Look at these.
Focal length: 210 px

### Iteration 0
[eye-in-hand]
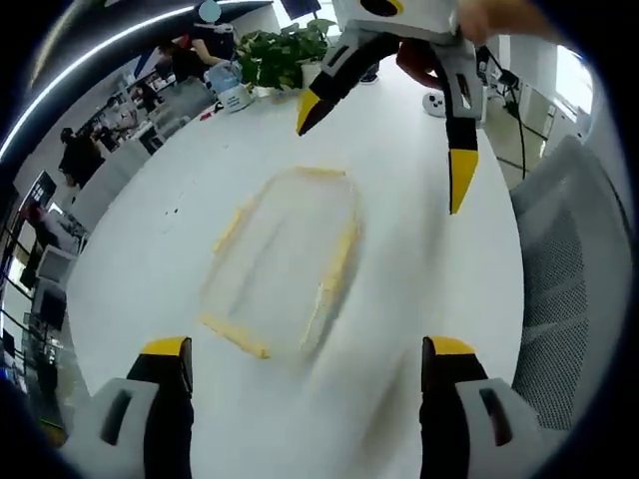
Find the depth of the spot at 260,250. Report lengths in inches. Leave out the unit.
10.3

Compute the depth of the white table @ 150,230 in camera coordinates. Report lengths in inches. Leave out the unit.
14.0


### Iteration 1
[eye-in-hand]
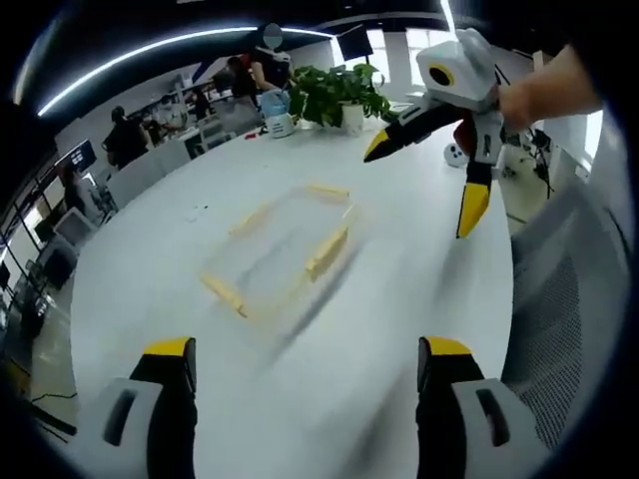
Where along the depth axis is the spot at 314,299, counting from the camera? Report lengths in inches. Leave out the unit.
9.2

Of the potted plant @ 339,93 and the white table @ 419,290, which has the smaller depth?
white table

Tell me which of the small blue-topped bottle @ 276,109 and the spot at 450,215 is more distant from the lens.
small blue-topped bottle @ 276,109

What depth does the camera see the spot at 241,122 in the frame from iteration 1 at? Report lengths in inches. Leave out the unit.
71.9

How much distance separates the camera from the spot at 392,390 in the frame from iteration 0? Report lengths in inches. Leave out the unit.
5.8

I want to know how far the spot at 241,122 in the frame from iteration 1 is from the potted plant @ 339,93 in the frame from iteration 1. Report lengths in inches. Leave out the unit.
66.1

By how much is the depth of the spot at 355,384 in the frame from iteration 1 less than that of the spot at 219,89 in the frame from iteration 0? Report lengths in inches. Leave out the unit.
16.6

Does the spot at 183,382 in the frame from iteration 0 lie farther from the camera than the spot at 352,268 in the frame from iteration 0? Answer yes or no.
No.

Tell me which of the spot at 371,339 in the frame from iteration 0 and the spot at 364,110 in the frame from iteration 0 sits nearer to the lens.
spot at 371,339 in the frame from iteration 0

